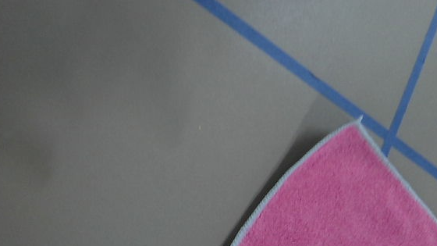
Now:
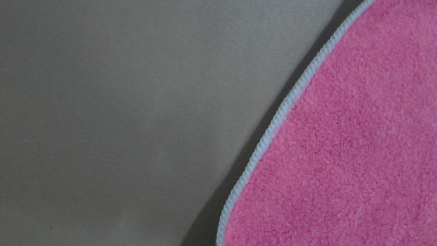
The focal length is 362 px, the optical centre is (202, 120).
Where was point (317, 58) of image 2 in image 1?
[265, 199]
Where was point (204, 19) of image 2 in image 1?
[187, 178]
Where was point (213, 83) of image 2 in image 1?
[191, 221]
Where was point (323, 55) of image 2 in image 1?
[269, 197]
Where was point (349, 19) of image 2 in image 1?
[288, 172]
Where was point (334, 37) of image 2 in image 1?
[277, 185]
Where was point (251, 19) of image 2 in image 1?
[220, 174]
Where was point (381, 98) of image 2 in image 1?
[310, 221]
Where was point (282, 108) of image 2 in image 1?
[238, 235]
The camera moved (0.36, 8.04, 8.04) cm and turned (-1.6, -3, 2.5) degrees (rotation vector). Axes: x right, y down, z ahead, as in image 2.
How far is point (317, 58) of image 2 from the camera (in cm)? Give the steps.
Same point in image 1: (265, 199)
Lens distortion: small
With the camera's turn undone = (265, 199) rotated by (1.6, 3, -2.5) degrees = (288, 186)
Parallax in y = 186 - 58 = 128 px
Pixels from centre = 186 - 120 = 66 px
Depth = (focal length · move down - pixels from centre · move ahead) / parallax = (362 · 8.04 - 66 · 8.04) / 128 = (2910.48 - 530.64) / 128 = 2379.84 / 128 = 18.6 cm
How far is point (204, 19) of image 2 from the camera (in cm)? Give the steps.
Same point in image 1: (187, 178)
Lens distortion: small
With the camera's turn undone = (187, 178) rotated by (1.6, 3, -2.5) degrees = (208, 168)
Parallax in y = 168 - 19 = 149 px
Pixels from centre = 168 - 120 = 48 px
Depth = (focal length · move down - pixels from centre · move ahead) / parallax = (362 · 8.04 - 48 · 8.04) / 149 = (2910.48 - 385.92) / 149 = 2524.56 / 149 = 16.9 cm
